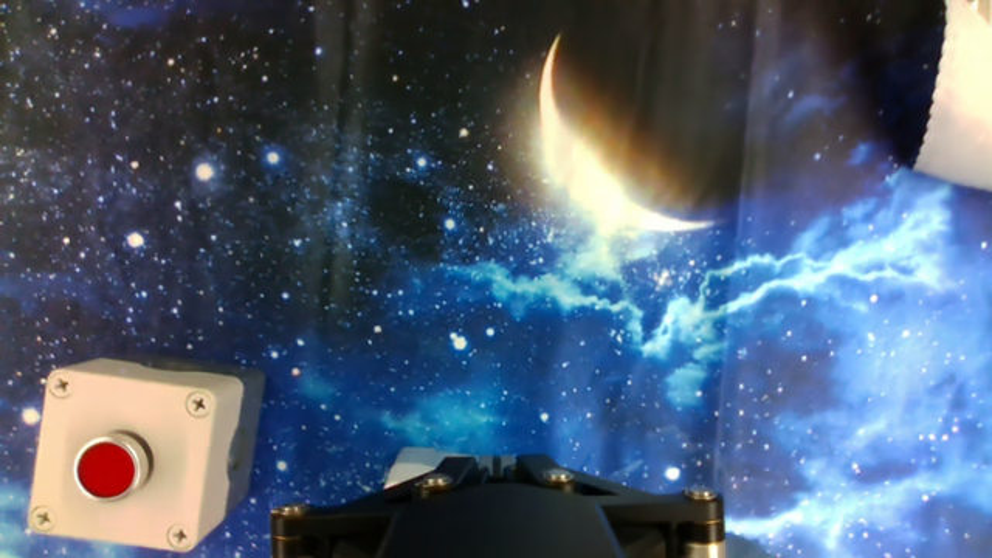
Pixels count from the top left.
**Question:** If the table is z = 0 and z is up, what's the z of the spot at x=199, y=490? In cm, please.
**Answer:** approx. 8.1 centimetres

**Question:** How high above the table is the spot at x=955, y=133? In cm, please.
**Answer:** approx. 3.7 centimetres

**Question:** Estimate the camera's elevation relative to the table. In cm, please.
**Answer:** approx. 40.1 centimetres

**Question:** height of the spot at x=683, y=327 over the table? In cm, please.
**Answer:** approx. 0.0 centimetres

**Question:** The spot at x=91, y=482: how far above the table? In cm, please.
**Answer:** approx. 9.4 centimetres

